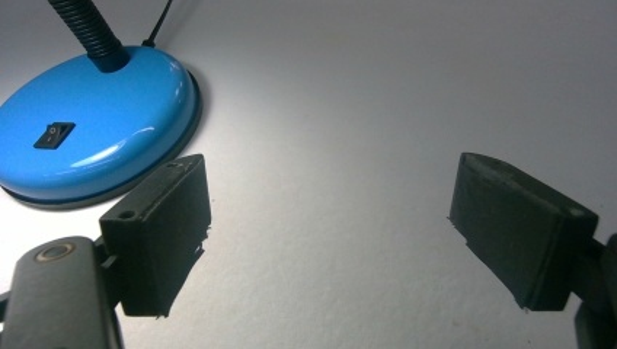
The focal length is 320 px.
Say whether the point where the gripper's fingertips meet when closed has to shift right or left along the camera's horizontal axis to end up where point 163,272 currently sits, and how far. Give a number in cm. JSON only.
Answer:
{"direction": "left", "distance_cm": 4.2}

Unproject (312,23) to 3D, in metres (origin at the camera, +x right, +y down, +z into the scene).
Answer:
(0.004, -0.137, 0.287)

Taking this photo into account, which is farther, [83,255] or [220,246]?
[220,246]

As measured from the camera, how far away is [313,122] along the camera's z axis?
213mm

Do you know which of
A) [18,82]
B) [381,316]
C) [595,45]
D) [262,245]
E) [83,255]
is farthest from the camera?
[18,82]

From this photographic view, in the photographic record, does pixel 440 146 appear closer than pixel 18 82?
Yes

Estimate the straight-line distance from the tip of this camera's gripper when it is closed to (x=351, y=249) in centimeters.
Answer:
5.7

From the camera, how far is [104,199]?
0.624ft

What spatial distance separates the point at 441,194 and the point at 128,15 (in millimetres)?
355

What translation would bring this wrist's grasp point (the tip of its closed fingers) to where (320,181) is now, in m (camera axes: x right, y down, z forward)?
(-0.001, -0.003, 0.072)

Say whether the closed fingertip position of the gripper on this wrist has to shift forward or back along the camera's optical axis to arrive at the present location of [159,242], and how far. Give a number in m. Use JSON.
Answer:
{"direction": "back", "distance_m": 0.042}

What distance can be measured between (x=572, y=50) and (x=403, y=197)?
0.189 meters

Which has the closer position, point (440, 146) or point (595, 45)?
point (440, 146)

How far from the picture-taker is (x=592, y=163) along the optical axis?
0.578 feet

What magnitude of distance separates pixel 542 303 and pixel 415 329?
0.076 meters

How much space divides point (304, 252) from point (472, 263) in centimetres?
8.0

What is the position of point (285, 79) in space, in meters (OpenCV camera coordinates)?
(-0.017, -0.073, 0.243)

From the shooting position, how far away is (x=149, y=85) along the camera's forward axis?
0.215m

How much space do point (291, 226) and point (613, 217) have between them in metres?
0.162

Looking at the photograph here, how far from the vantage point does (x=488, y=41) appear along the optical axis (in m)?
0.249

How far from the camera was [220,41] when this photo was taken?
0.933 feet

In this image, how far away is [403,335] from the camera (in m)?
0.134

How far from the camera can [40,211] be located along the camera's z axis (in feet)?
0.631

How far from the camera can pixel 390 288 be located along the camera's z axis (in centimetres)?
14.6

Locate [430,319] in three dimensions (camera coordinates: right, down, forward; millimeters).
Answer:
(53, 63, 137)

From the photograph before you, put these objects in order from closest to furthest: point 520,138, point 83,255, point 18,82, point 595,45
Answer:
point 83,255
point 520,138
point 595,45
point 18,82

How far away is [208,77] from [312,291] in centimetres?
18.9
